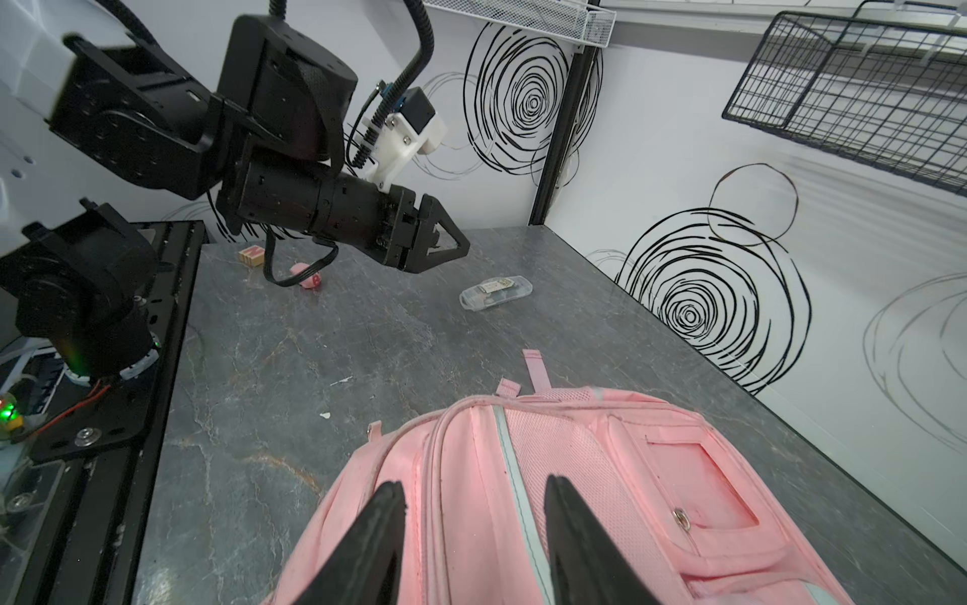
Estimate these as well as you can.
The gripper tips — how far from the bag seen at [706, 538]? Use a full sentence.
The separation between the fingertips and the bag measures 24.6 cm.
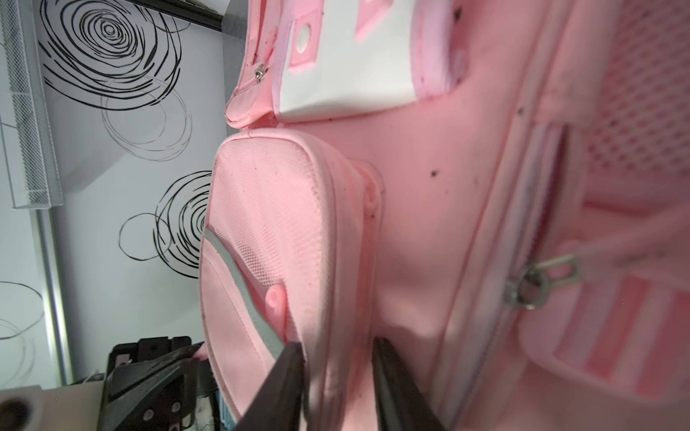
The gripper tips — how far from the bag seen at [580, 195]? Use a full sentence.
The separation between the fingertips and the bag seen at [580, 195] measures 8.9 cm.
